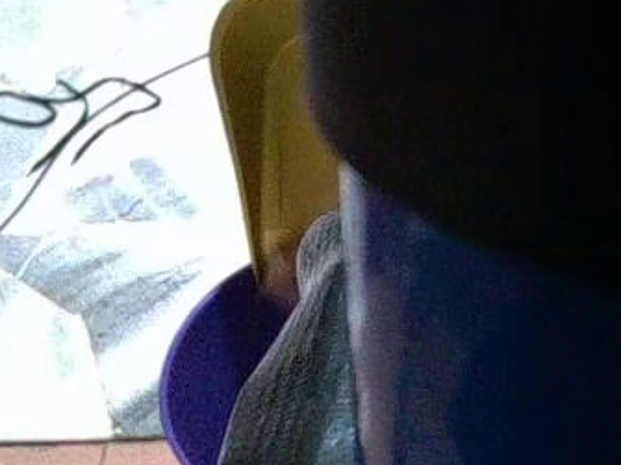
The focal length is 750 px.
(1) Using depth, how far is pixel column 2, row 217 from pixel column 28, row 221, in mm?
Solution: Just about 43 millimeters.
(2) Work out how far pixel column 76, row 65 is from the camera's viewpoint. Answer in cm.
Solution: That's 136.7 centimeters.
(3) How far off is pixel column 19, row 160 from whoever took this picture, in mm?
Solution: I'd estimate 1226 millimeters.
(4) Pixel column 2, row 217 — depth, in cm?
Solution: Roughly 115.2 centimeters from the viewpoint.
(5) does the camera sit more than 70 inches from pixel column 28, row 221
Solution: No.
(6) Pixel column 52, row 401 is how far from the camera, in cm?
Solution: 94.8 centimeters or so.
